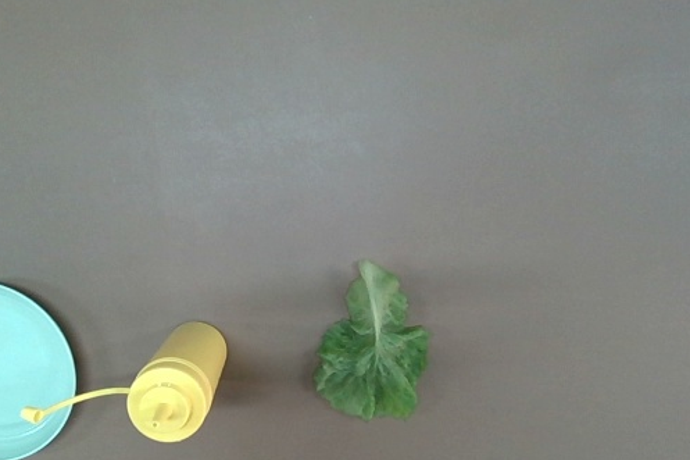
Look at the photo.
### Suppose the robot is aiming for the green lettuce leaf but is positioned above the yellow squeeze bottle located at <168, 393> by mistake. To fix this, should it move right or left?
right

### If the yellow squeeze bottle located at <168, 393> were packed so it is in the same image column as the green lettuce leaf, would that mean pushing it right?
yes

